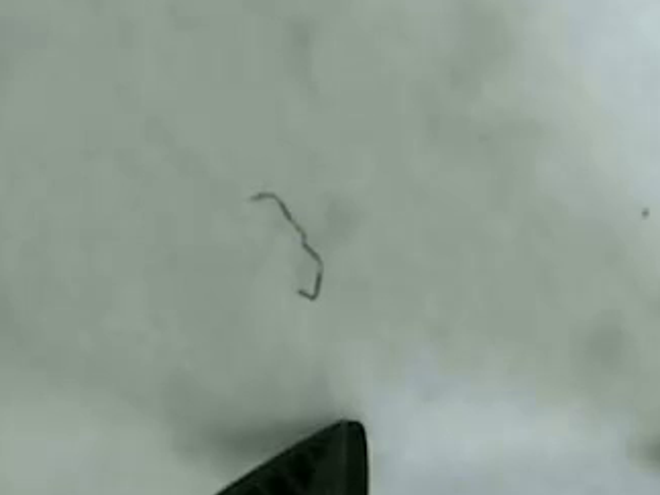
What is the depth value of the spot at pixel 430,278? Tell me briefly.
Estimated at 11.4 cm.

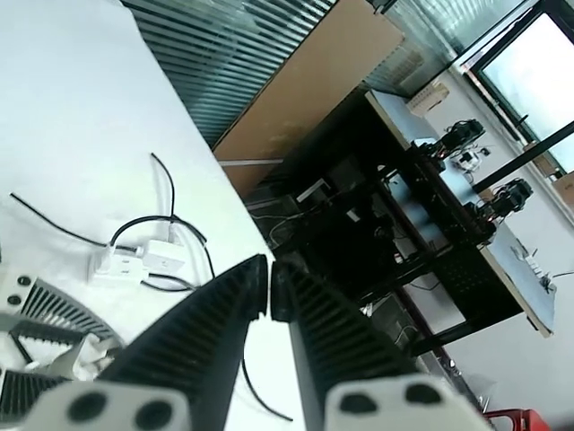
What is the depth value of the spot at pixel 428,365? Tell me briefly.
Estimated at 211.1 cm.

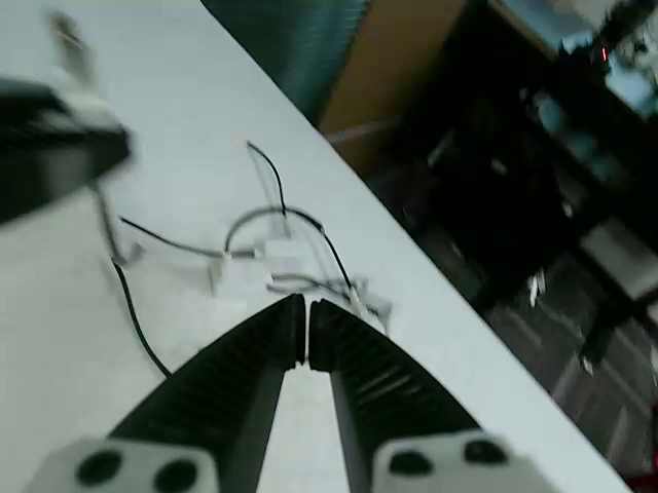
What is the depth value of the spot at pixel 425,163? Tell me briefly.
Estimated at 191.4 cm.

